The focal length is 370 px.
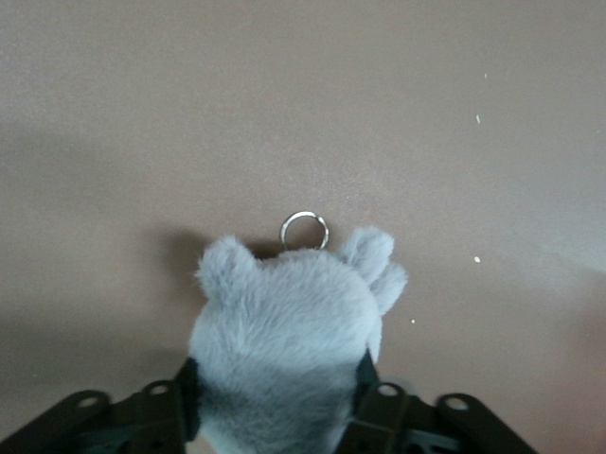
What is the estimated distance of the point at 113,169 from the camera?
14.2 centimetres

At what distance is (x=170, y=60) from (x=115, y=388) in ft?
0.45

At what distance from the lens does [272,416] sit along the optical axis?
0.12m

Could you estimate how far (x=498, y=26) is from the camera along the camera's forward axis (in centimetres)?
20.1

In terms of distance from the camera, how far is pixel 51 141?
133mm

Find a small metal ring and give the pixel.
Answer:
(304, 230)

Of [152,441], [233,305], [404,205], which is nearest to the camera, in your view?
[152,441]

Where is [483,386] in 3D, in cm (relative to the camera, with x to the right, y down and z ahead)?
(11.6, 10.2, 23.9)

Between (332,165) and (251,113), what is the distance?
0.04 m

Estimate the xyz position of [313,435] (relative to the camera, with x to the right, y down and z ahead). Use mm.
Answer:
(3, 68, 122)

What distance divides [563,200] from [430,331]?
0.421 feet

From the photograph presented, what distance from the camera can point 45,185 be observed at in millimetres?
134

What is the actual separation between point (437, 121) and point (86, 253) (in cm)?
17.8

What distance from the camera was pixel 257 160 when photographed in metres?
0.16

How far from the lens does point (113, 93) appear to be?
5.42 inches

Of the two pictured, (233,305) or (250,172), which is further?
(250,172)

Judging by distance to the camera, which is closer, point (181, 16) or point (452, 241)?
point (181, 16)

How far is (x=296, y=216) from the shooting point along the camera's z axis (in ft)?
0.57
